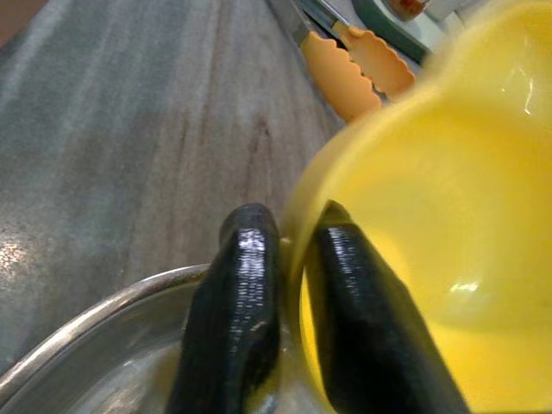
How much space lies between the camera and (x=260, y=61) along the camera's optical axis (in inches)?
10.76

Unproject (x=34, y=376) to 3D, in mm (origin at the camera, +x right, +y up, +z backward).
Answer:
(-70, -51, -100)

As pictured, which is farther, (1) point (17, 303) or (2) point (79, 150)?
(2) point (79, 150)

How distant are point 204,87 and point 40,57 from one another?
0.290 feet

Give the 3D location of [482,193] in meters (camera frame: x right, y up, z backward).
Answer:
(0.084, 0.003, -0.143)

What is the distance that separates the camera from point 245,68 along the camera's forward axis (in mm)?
259

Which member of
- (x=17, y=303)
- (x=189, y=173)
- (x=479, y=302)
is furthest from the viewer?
(x=189, y=173)

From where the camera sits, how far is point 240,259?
2.61 inches

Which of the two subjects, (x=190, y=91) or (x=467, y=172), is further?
(x=190, y=91)

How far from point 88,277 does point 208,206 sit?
0.07 m

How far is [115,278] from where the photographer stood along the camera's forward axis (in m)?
0.14

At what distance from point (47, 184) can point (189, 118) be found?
0.09 meters

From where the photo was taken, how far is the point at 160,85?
0.20 meters

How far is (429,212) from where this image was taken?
13.6 cm

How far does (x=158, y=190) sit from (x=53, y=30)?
0.10 meters

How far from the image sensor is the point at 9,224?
0.13 m

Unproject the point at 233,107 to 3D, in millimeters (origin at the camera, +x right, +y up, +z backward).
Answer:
(-29, 62, -232)

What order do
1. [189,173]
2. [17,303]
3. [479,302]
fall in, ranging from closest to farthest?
[17,303] → [479,302] → [189,173]

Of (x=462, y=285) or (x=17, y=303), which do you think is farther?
(x=462, y=285)

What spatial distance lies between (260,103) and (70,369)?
0.20 meters

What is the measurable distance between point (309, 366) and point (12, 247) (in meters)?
0.12

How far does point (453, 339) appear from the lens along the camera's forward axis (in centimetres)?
14.5

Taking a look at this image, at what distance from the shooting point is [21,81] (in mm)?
159
